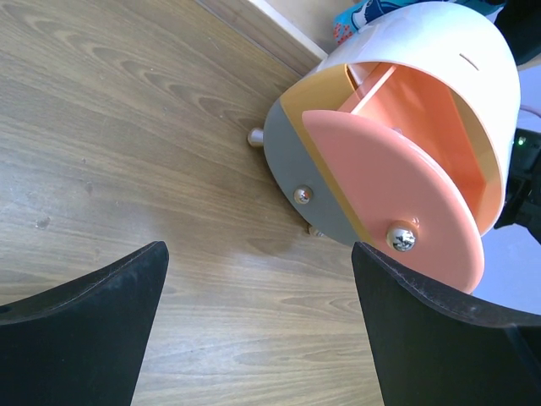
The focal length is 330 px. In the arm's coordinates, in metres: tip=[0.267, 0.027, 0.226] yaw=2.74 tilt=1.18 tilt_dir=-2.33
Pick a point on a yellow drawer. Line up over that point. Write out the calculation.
Yellow drawer: pixel (316, 95)
Going straight down, the gripper lands at: (118, 257)
Offset right in the image ≈ 0.115 m
Offset up in the image ≈ 0.142 m
Image right, in the arm's axes = (cos(yaw), sin(yaw)) = (cos(2.74), sin(2.74)) = (-0.920, 0.391)
Image up, in the arm's axes = (-sin(yaw), cos(yaw)) = (-0.391, -0.920)
Move = offset right × image right + offset up × image up = 0.115 × (-0.920, 0.391) + 0.142 × (-0.391, -0.920) = (-0.161, -0.086) m
Goal = tip + move = (0.267, 0.027) + (-0.161, -0.086) = (0.106, -0.059) m
Length of the move = √((-0.161)² + (-0.086)²) = 0.183 m
Lined up before the move (within 0.02 m)? 0.183 ≥ 0.02, so no
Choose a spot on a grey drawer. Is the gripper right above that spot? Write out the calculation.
Grey drawer: pixel (292, 161)
Going straight down, the gripper lands at: (118, 257)
Offset right in the image ≈ 0.155 m
Offset up in the image ≈ 0.107 m
Image right, in the arm's axes = (cos(yaw), sin(yaw)) = (cos(2.74), sin(2.74)) = (-0.920, 0.391)
Image up, in the arm's axes = (-sin(yaw), cos(yaw)) = (-0.391, -0.920)
Move = offset right × image right + offset up × image up = 0.155 × (-0.920, 0.391) + 0.107 × (-0.391, -0.920) = (-0.184, -0.038) m
Goal = tip + move = (0.267, 0.027) + (-0.184, -0.038) = (0.083, -0.011) m
Length of the move = √((-0.184)² + (-0.038)²) = 0.188 m
Lined up (within 0.02 m)? 0.188 ≥ 0.02, so no
